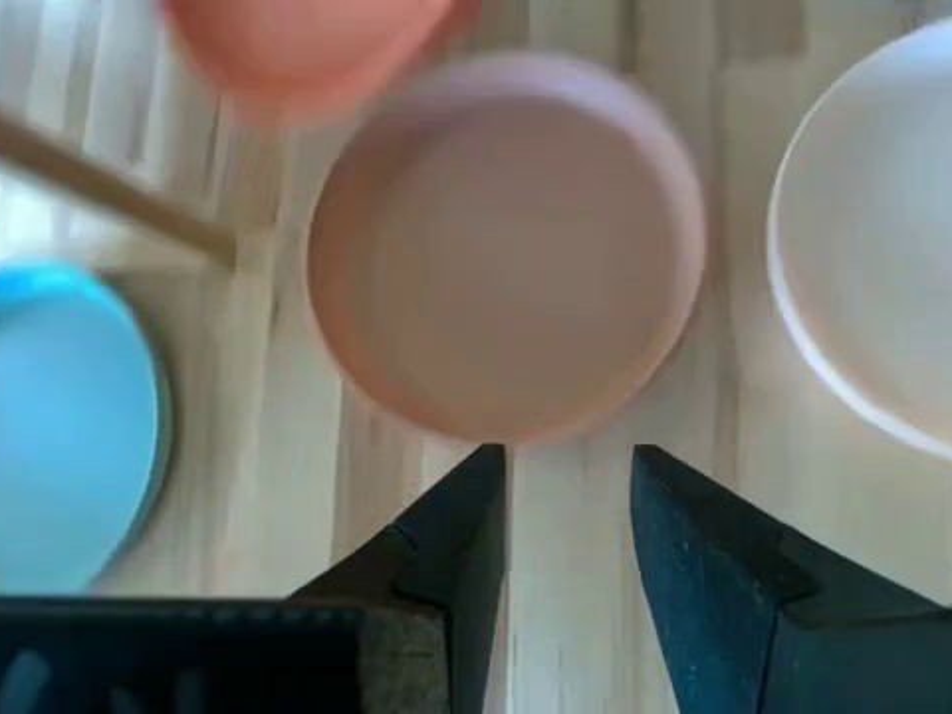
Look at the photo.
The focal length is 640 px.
Tell me the horizontal and vertical moves to align the end effector with the tan round plate @ (504, 242). Answer in cm. Just the number. Positive means right and down. -> -1.7, -0.3
How far away along the pointing direction is the tan round plate @ (504, 242) from the gripper fingertips? Answer in cm. Just the number. -> 21.7
